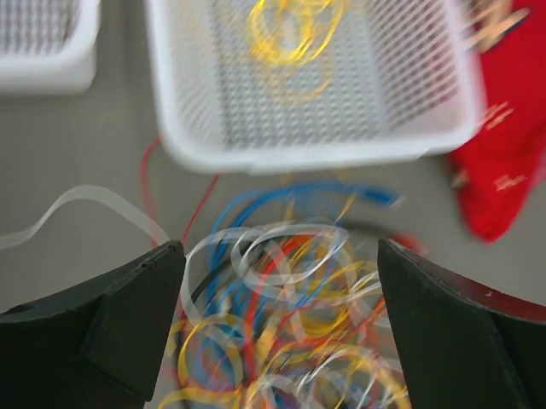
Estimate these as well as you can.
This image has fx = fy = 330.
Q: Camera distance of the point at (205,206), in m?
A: 0.340 metres from the camera.
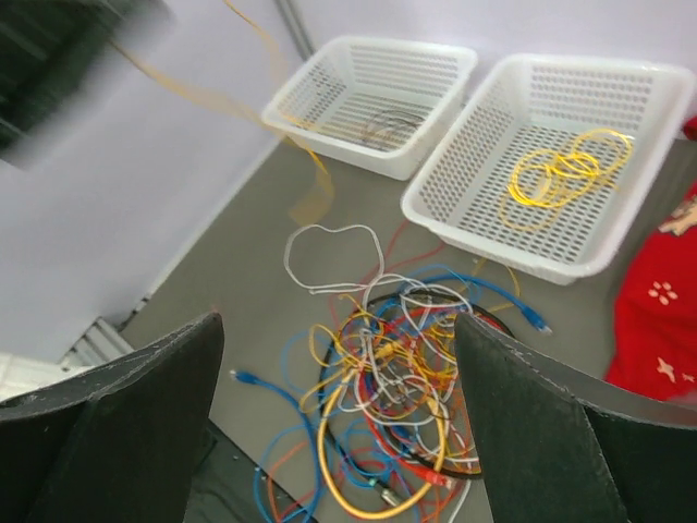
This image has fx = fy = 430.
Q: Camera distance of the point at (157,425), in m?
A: 0.096 metres from the camera.
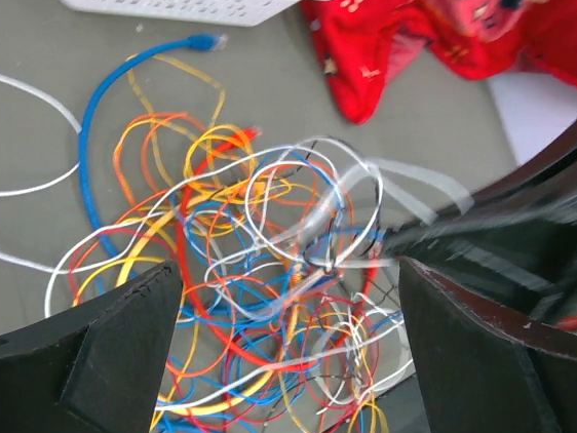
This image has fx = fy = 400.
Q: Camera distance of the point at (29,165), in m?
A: 0.287 metres from the camera.
